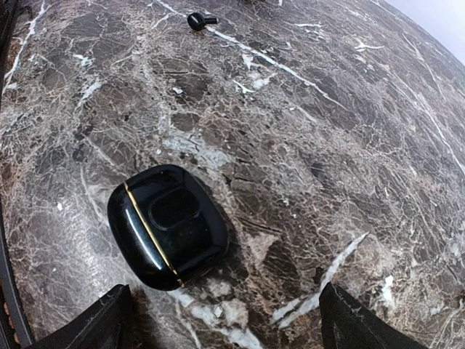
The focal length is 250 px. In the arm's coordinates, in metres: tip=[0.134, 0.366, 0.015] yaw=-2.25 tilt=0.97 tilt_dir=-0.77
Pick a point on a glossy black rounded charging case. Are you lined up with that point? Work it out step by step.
Glossy black rounded charging case: pixel (168, 228)
Spot straight below the gripper: (224, 302)
Gap right in the picture ≈ -0.024 m
Gap up in the picture ≈ 0.027 m
Picture right, in the arm's axes = (cos(yaw), sin(yaw)) = (cos(-2.25), sin(-2.25)) = (-0.628, -0.778)
Picture up, in the arm's axes = (-sin(yaw), cos(yaw)) = (0.778, -0.628)
Move = gap right × picture right + gap up × picture up = -0.024 × (-0.628, -0.778) + 0.027 × (0.778, -0.628) = (0.036, 0.002) m
New position = tip + move = (0.134, 0.366) + (0.036, 0.002) = (0.170, 0.368) m
Length of the move = √(0.036² + 0.002²) = 0.036 m
Lined up (within 0.02 m)? 0.036 ≥ 0.02, so no
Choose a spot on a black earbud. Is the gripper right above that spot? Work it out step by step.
Black earbud: pixel (197, 22)
Spot straight below the gripper: (224, 302)
Gap right in the picture ≈ -0.025 m
Gap up in the picture ≈ 0.217 m
Picture right, in the arm's axes = (cos(yaw), sin(yaw)) = (cos(-2.25), sin(-2.25)) = (-0.628, -0.778)
Picture up, in the arm's axes = (-sin(yaw), cos(yaw)) = (0.778, -0.628)
Move = gap right × picture right + gap up × picture up = -0.025 × (-0.628, -0.778) + 0.217 × (0.778, -0.628) = (0.185, -0.117) m
New position = tip + move = (0.134, 0.366) + (0.185, -0.117) = (0.319, 0.249) m
Length of the move = √(0.185² + (-0.117)²) = 0.219 m
Lined up (within 0.02 m)? 0.219 ≥ 0.02, so no
